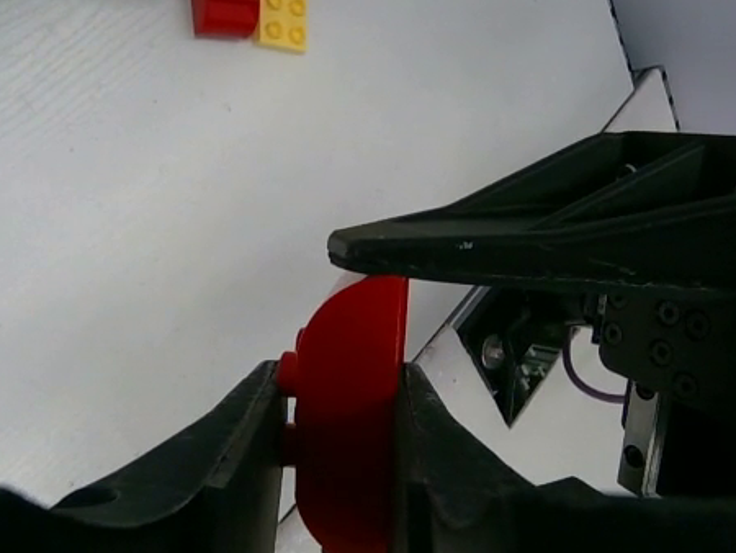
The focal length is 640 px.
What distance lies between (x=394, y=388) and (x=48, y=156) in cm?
24.7

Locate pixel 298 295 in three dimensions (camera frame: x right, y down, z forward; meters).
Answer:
(-0.043, 0.012, 0.399)

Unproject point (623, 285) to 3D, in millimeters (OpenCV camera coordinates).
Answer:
(42, 2, 104)

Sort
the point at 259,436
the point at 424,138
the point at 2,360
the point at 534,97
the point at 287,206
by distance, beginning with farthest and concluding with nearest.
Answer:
the point at 534,97 > the point at 424,138 > the point at 287,206 > the point at 2,360 > the point at 259,436

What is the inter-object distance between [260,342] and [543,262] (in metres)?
0.29

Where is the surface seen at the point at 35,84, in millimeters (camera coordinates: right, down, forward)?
(-155, -89, 295)

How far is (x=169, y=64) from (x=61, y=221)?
100mm

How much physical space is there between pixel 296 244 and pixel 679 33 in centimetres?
47.3

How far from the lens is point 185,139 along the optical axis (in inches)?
13.58

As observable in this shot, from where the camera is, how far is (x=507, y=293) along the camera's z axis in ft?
1.71

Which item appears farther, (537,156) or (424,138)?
(537,156)

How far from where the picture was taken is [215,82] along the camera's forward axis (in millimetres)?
354

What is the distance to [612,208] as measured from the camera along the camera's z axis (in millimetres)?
127

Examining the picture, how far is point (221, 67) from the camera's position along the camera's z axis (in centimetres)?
35.7

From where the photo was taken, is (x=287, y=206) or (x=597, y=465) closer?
(x=287, y=206)

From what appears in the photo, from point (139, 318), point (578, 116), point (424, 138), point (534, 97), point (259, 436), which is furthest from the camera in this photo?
point (578, 116)

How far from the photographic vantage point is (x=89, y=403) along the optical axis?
319mm

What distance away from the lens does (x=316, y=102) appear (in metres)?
0.40

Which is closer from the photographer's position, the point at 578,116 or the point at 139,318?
the point at 139,318

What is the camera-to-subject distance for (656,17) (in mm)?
635

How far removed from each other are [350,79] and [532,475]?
379mm

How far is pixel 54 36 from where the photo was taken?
299 mm

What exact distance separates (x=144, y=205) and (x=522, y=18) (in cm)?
35.3
